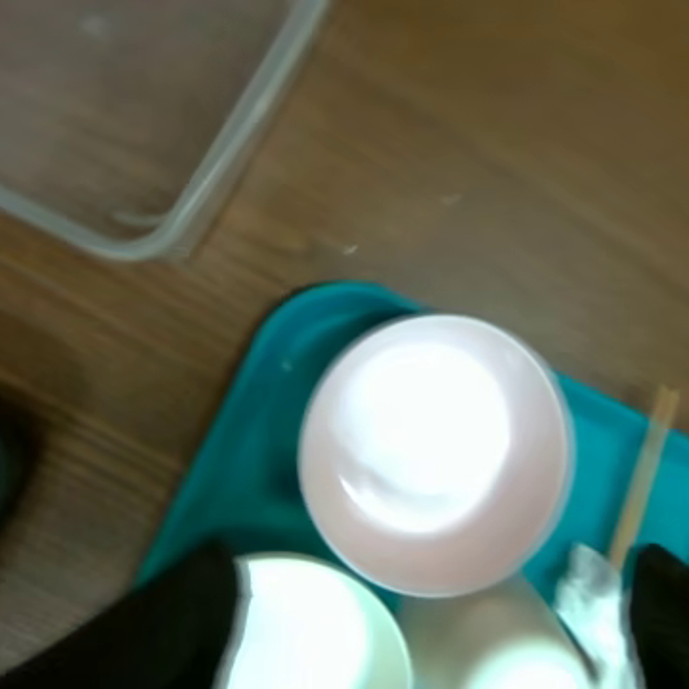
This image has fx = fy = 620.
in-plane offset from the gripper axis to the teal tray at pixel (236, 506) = Left: 94 mm / down: 123 mm
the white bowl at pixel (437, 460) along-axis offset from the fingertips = 172 mm
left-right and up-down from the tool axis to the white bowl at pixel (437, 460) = Right: 1 mm / down: 107 mm
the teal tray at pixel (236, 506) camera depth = 291 mm
